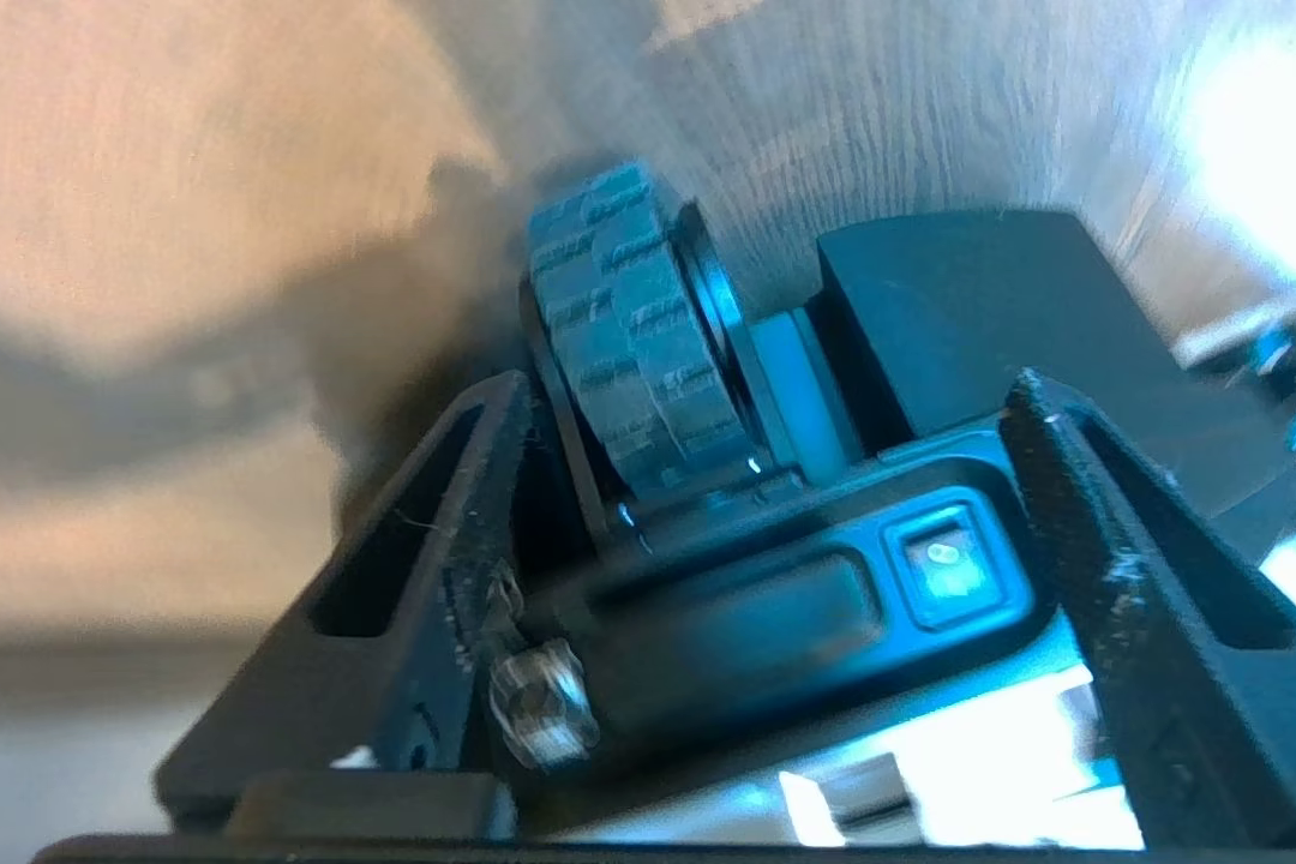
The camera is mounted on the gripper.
1. How long is the ribbed black wheel at (613, 295), as best you can tell, in cm? Round it.
11 centimeters.
2. need width of the ribbed black wheel at (613, 295)
In cm, please. Round it.
5 centimeters.
